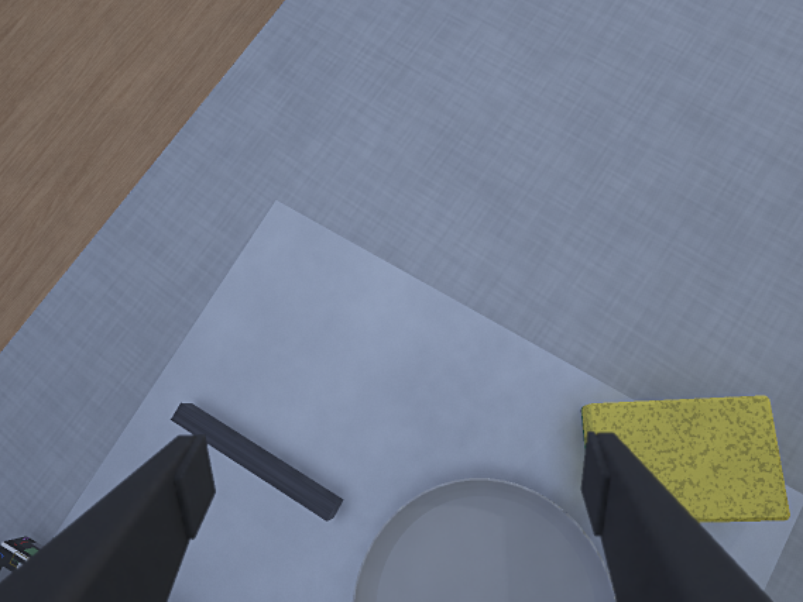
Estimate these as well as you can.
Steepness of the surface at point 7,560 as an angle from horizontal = 0 degrees
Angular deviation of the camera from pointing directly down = 16 degrees
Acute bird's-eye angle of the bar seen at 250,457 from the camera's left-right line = 30 degrees
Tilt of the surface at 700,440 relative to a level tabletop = 0 degrees
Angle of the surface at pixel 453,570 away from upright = 90 degrees
